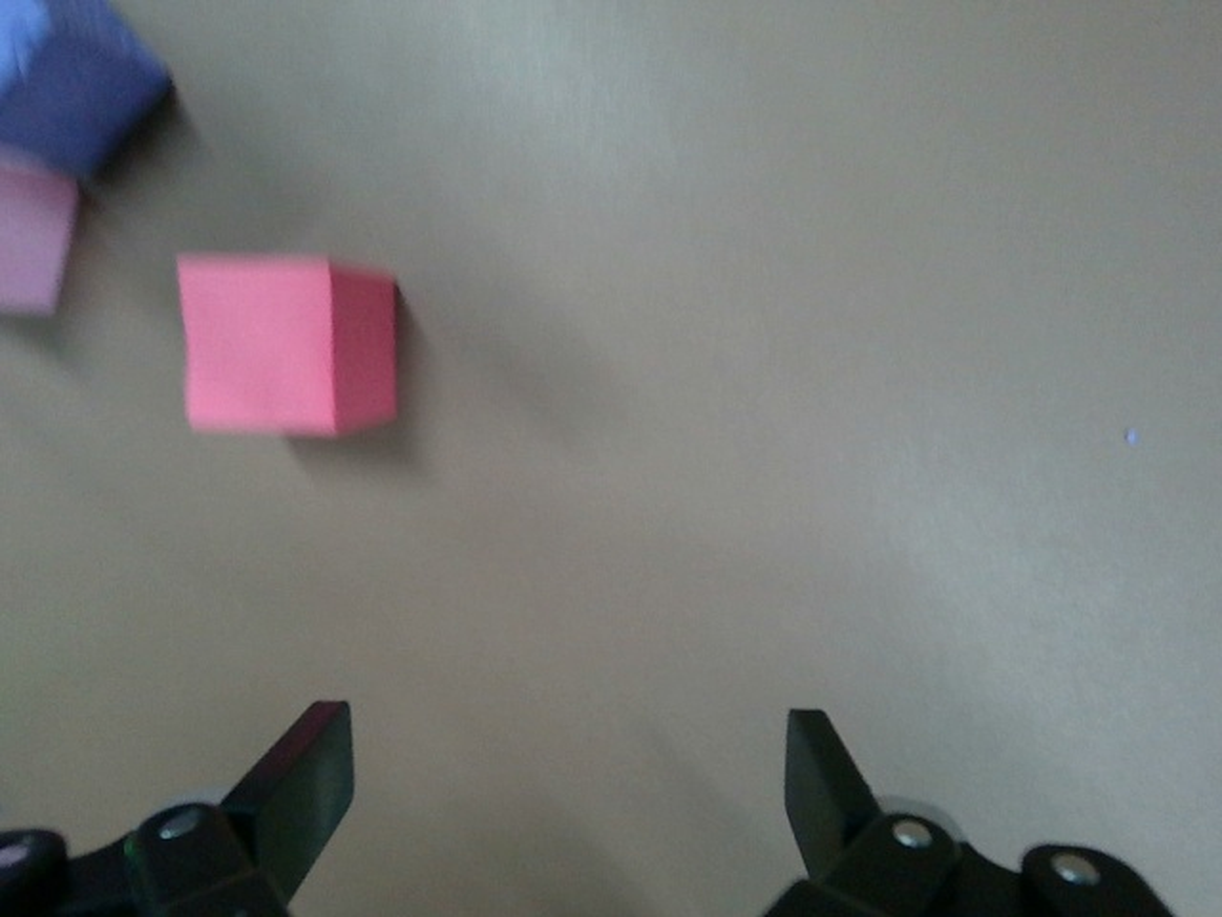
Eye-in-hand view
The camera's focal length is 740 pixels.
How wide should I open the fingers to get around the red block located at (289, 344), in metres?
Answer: roughly 0.079 metres
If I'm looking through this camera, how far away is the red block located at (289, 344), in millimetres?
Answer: 269 millimetres, roughly.
